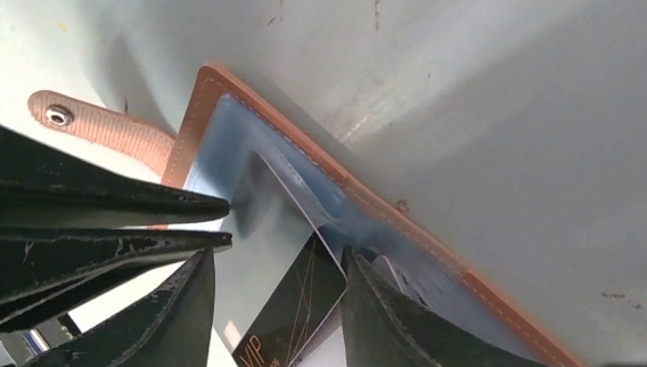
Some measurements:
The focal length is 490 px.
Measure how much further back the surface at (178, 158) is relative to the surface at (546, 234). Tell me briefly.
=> 5.2 cm.
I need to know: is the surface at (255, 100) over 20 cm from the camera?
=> No.
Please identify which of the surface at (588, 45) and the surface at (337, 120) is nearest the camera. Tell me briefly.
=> The surface at (588, 45) is in front.
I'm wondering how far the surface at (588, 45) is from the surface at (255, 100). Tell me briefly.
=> Looks like 8.8 cm.
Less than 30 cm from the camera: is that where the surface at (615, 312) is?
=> Yes.
